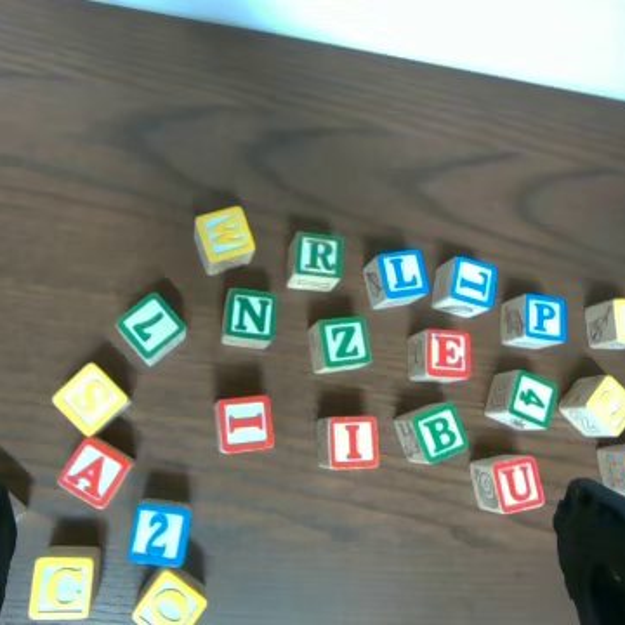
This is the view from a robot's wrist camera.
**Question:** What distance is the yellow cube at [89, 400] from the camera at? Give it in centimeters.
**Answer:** about 31.2 cm

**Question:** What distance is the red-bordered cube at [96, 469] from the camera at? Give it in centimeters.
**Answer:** about 30.5 cm

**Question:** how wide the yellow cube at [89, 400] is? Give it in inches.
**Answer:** about 1.2 in

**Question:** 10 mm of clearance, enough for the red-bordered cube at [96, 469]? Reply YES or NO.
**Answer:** NO

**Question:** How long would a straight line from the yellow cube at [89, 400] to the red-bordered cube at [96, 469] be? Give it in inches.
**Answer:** about 1.5 in

